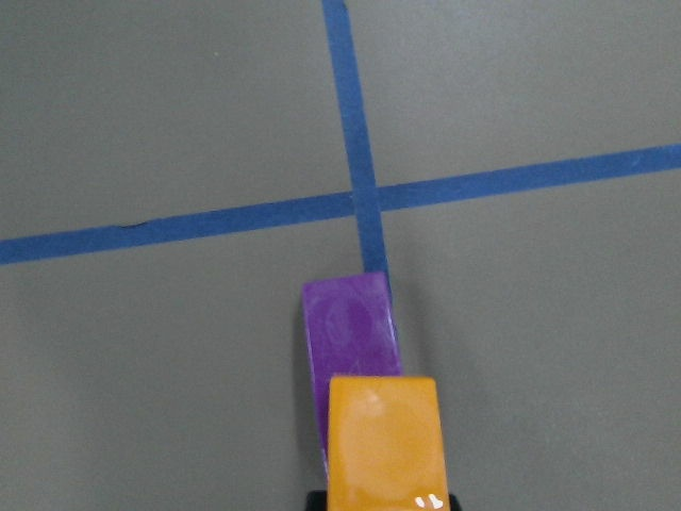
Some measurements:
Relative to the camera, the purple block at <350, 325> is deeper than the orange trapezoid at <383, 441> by 36 millimetres.
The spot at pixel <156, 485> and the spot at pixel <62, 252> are 102 millimetres apart.
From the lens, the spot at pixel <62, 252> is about 201 millimetres away.
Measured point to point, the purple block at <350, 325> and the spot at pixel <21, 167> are 150 millimetres apart.
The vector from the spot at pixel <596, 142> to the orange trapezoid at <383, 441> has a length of 145 millimetres.
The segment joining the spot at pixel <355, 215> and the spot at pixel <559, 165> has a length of 84 millimetres.
